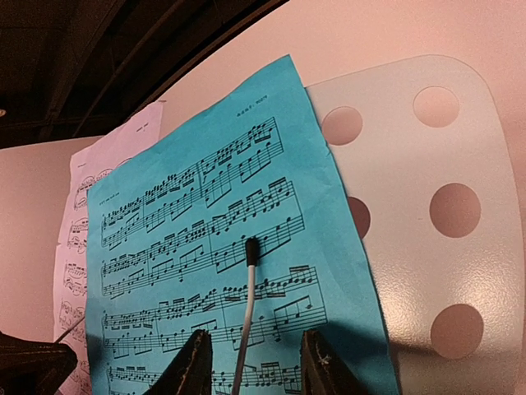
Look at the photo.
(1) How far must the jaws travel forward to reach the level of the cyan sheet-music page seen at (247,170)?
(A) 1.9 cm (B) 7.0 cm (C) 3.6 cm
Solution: (B)
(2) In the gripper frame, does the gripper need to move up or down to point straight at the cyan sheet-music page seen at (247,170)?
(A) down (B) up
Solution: (B)
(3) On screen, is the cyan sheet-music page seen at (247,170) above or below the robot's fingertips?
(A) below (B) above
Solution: (B)
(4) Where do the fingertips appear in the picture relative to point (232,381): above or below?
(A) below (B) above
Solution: (B)
